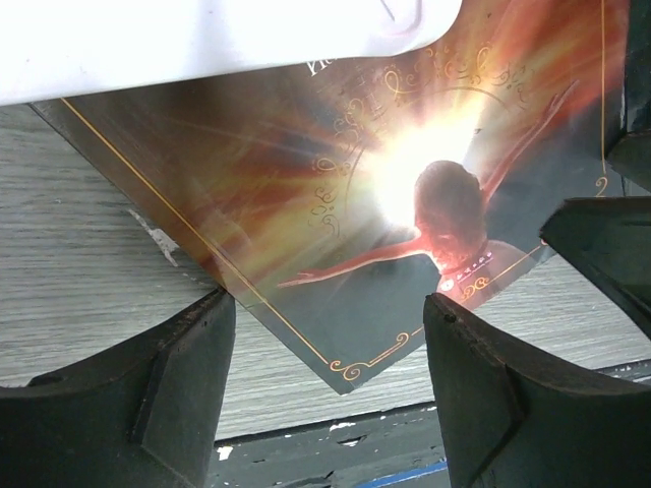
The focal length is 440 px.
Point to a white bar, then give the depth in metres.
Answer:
(159, 42), 0.077 metres

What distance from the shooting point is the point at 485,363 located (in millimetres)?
87

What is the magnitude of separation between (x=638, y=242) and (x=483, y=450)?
60 mm

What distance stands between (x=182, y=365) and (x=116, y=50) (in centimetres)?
6.4

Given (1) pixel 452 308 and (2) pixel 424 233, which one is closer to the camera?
(1) pixel 452 308

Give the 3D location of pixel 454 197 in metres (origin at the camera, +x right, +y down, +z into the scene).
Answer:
(0.044, -0.016, 0.149)

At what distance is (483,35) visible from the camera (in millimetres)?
118

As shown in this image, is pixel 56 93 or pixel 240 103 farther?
pixel 240 103

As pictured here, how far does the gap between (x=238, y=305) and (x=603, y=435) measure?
0.12 meters

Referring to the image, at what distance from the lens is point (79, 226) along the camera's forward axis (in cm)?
11.9

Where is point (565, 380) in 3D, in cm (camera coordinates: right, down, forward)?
(4.0, 2.3, 7.1)

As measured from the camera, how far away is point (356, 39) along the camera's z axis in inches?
3.47

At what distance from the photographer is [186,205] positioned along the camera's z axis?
0.12 m

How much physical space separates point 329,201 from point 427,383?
0.14 metres

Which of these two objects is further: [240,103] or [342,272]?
[342,272]

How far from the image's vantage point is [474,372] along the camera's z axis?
94 millimetres

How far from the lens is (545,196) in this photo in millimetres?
163

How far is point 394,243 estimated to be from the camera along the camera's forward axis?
0.15m
